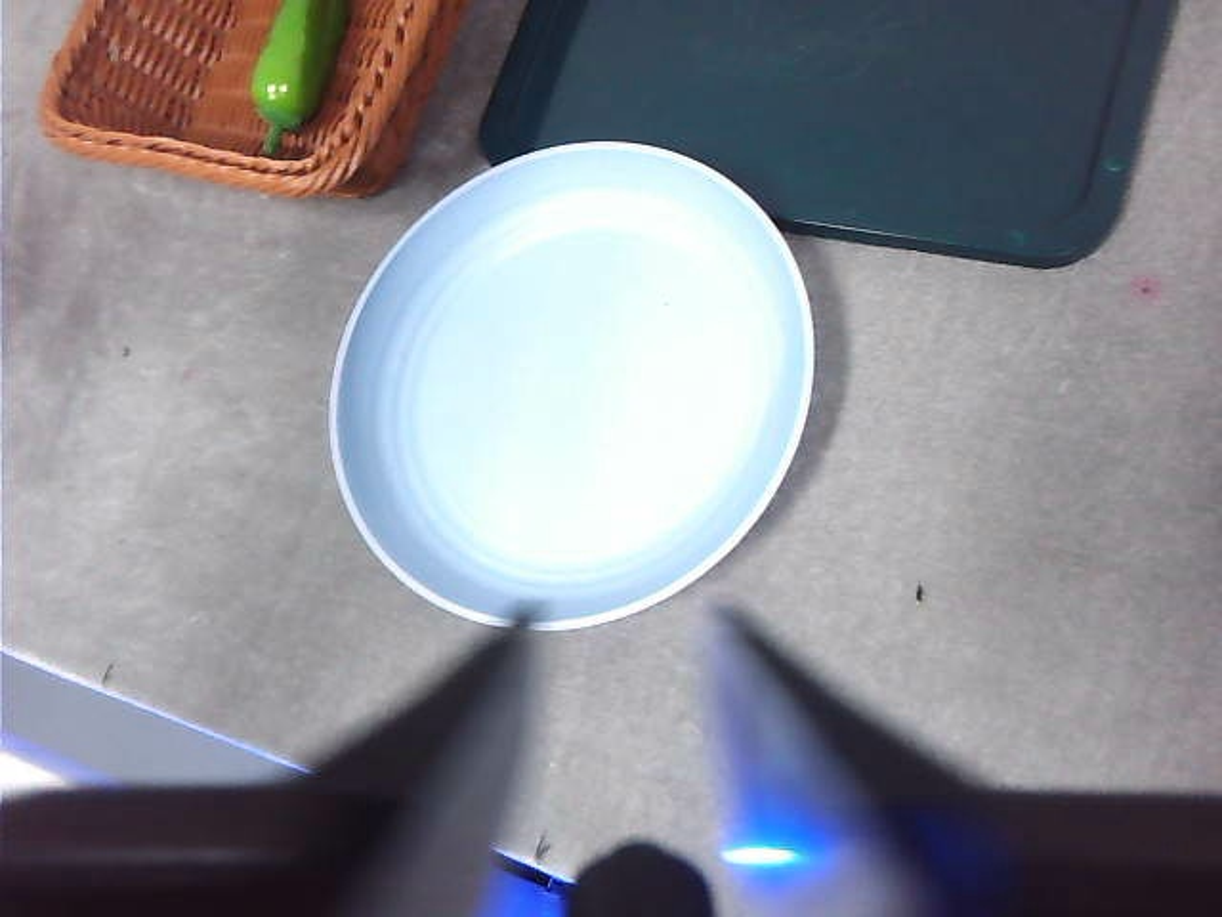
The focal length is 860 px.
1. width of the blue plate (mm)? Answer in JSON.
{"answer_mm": 203}
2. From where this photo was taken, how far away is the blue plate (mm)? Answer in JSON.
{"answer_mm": 360}
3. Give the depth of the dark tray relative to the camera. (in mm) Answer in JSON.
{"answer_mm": 352}
